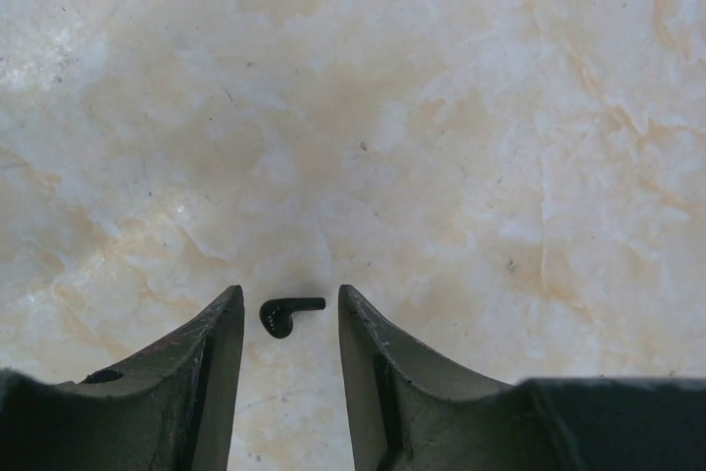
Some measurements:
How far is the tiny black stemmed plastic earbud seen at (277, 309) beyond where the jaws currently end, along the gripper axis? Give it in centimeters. 2.3
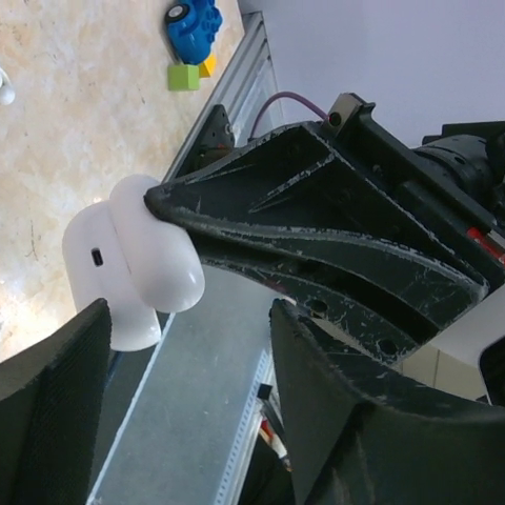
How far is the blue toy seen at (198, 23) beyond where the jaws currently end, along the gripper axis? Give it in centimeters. 40.9
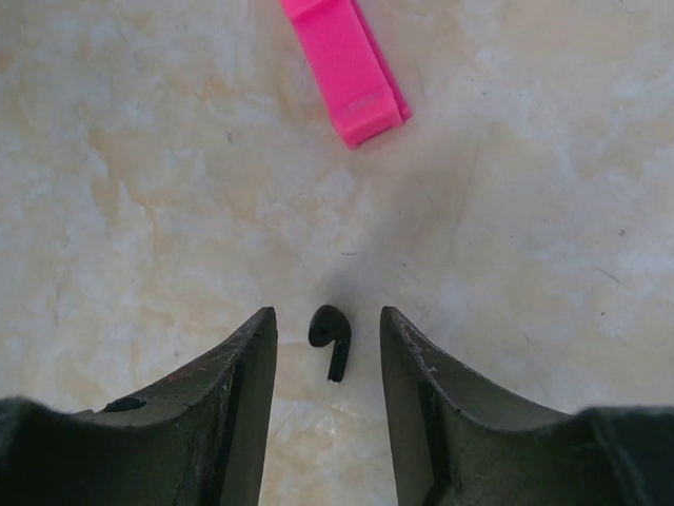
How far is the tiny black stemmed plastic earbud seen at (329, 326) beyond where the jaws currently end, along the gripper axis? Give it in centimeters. 1.7
